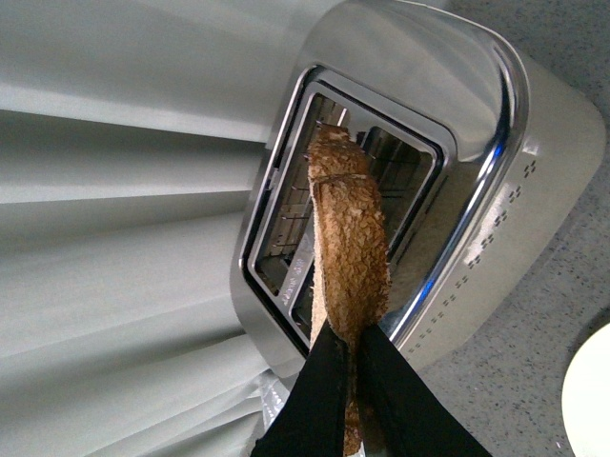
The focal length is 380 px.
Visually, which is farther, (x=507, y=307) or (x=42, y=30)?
(x=507, y=307)

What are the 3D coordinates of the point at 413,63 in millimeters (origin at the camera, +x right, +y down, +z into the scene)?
(51, -81, 179)

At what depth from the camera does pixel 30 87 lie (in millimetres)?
217

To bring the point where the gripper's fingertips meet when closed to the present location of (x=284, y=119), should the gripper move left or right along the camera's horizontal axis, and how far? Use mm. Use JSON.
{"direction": "left", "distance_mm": 22}

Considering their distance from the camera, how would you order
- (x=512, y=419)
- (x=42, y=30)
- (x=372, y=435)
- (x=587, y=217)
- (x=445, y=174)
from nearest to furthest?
(x=372, y=435) → (x=445, y=174) → (x=42, y=30) → (x=587, y=217) → (x=512, y=419)

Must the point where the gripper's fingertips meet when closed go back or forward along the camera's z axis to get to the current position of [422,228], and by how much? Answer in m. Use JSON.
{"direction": "forward", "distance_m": 0.079}

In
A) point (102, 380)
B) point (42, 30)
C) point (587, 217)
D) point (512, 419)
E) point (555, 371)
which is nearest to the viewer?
point (42, 30)

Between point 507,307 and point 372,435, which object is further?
point 507,307

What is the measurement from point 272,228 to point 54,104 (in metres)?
0.157

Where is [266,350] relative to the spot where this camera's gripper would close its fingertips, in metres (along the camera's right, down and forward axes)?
(-0.038, 0.067, 0.187)

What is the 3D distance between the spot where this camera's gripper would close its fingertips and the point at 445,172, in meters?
0.101

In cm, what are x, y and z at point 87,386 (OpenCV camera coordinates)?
(-22.6, 15.9, 39.0)

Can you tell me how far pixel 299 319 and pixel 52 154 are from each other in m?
0.204

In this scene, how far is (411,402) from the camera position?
0.067 metres

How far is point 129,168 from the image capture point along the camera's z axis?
286 millimetres

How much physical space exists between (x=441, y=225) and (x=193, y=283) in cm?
26.1

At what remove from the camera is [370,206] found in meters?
0.088

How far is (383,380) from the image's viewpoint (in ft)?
0.235

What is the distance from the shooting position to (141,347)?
43.1 centimetres

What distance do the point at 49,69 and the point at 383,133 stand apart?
20.2 cm

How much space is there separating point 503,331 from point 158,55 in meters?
0.359

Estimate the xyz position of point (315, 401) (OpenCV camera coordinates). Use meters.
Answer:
(0.002, 0.030, 0.067)

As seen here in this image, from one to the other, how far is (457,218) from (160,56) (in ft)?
0.765

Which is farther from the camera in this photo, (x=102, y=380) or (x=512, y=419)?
(x=102, y=380)

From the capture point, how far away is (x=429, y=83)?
17.3 centimetres

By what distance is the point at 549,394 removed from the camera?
0.309 meters

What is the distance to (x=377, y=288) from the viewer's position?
0.087m
